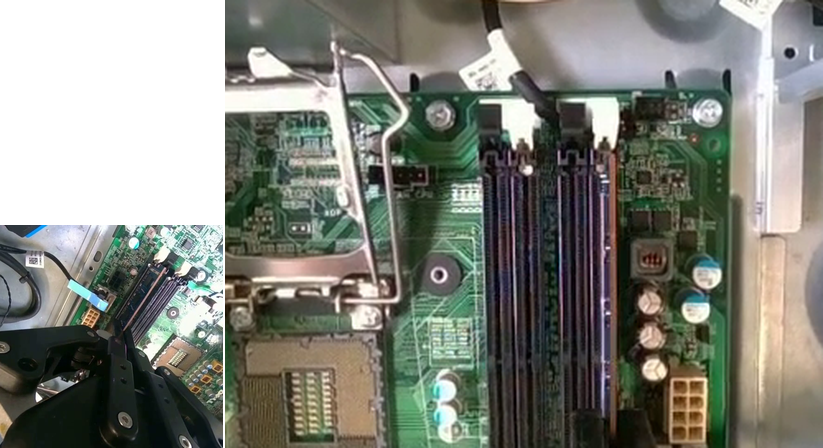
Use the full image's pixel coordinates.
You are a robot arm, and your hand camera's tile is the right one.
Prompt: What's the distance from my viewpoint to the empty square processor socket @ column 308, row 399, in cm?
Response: Its depth is about 18.6 cm.

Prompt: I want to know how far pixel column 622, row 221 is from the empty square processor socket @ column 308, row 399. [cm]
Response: It's about 10.2 cm.

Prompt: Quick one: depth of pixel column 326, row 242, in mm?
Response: Somewhere near 183 mm.

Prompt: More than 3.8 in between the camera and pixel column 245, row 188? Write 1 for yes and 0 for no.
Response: 1

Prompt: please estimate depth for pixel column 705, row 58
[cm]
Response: Its depth is about 18.4 cm.

